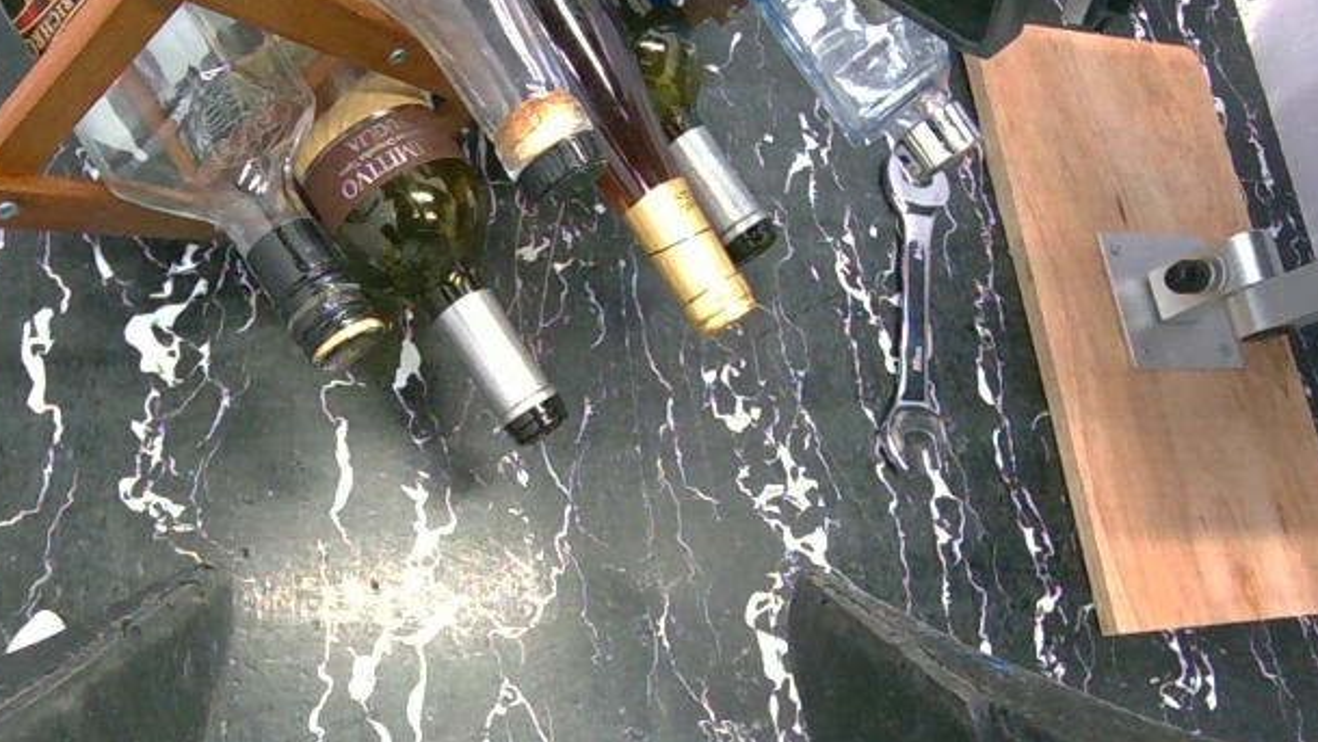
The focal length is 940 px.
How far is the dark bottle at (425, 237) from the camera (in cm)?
39.6
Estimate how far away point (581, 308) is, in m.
0.530
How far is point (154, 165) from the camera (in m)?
0.320
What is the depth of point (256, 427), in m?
0.463
